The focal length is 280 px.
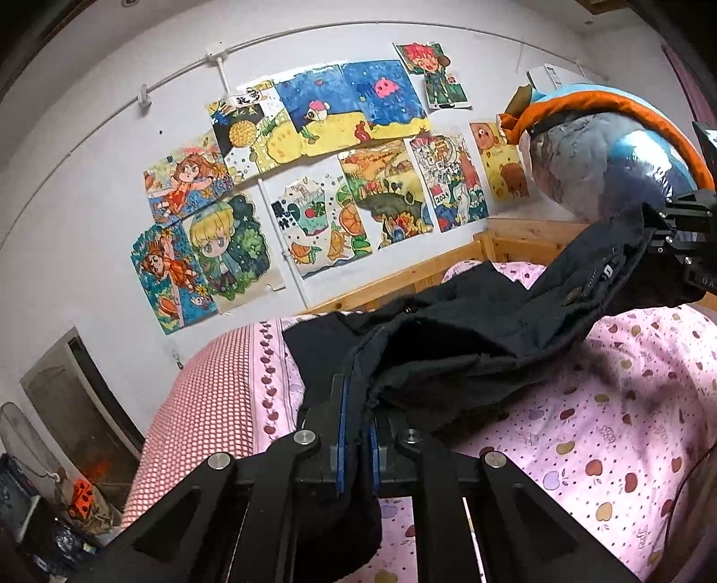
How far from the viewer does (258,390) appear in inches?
17.45

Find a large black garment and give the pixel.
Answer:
[471,332]

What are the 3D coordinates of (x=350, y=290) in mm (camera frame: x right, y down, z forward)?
(-13, -73, 954)

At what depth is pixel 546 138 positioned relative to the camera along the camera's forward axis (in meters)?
0.463

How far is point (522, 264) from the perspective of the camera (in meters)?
0.641

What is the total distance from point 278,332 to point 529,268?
641 mm

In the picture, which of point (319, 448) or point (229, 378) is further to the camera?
point (229, 378)

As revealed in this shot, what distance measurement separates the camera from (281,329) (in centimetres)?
59.9

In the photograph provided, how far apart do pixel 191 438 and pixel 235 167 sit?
78.9 cm

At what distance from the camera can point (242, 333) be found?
0.586 m

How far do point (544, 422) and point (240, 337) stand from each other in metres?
0.570

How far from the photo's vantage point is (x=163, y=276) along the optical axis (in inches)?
31.02

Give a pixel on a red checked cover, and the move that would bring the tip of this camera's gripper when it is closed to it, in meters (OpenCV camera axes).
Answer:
[202, 395], offset (-0.262, 0.110, 0.279)

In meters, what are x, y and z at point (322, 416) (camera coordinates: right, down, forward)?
(-0.010, 0.034, 0.084)

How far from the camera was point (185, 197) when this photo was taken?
738mm

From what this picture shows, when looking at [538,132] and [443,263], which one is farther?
[443,263]

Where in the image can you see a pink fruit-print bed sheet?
[605, 426]

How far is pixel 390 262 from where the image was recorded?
0.965 m

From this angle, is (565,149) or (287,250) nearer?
(565,149)

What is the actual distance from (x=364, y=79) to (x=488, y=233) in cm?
75.7
